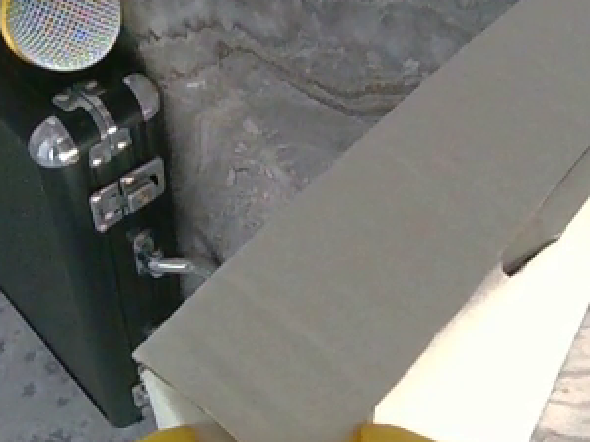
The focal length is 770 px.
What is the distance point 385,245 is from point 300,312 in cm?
1.6

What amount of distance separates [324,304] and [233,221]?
274mm

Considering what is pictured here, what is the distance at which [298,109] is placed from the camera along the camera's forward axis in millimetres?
280

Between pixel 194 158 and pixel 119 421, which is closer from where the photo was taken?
pixel 194 158

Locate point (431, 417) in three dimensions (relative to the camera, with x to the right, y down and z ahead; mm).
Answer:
(20, 29, 116)

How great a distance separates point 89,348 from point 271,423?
386 millimetres

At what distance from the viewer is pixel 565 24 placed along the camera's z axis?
0.142 meters

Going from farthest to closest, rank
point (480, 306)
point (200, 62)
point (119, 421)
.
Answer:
point (119, 421) > point (200, 62) > point (480, 306)

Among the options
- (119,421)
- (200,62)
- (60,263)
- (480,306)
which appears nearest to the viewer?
(480,306)

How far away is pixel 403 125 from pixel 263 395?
0.167 ft

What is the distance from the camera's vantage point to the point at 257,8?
0.265 m

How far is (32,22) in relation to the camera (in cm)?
30.9

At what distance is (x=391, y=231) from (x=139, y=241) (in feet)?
0.991

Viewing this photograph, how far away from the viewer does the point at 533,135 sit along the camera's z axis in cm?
12.3

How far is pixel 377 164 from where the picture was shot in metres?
0.118

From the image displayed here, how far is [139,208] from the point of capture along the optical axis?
371 millimetres

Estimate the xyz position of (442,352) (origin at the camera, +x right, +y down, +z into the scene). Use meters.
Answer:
(0.020, 0.017, 0.105)

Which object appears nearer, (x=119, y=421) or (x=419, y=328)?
(x=419, y=328)

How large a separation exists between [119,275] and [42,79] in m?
0.118

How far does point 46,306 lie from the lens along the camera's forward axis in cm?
49.3

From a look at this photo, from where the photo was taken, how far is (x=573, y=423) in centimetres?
26.0

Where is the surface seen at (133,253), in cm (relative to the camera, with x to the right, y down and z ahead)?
(-8.5, 1.7, 40.4)

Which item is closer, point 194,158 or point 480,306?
point 480,306
